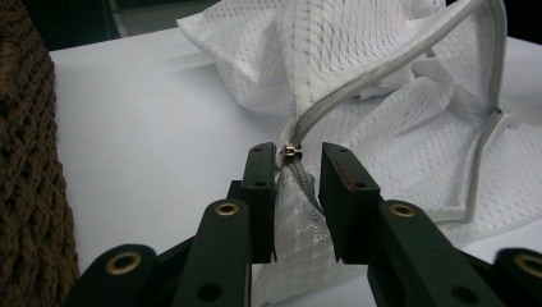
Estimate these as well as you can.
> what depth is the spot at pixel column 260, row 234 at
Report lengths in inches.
3.1 inches
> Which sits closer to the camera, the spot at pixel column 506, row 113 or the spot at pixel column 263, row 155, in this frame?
the spot at pixel column 263, row 155
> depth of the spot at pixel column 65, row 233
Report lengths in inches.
5.8 inches
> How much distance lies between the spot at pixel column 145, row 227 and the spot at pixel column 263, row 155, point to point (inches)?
4.3 inches
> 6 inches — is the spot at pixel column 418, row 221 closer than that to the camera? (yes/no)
yes
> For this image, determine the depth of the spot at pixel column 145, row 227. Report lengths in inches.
6.5 inches
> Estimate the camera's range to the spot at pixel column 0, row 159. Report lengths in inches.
4.6 inches
